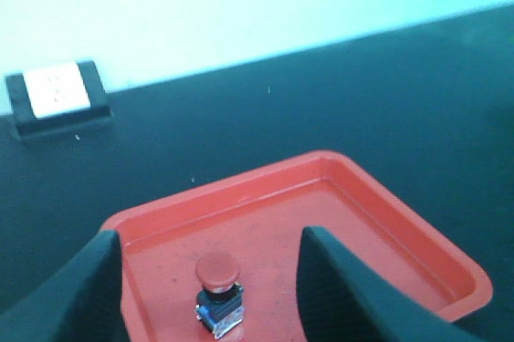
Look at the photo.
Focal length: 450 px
1. To get to the red button, does the red tray at pixel (251, 215) need to travel up or down in the frame?
down
2. Is the red button small enough across to fit between gripper fingers set to 1 cm? True or false?
false
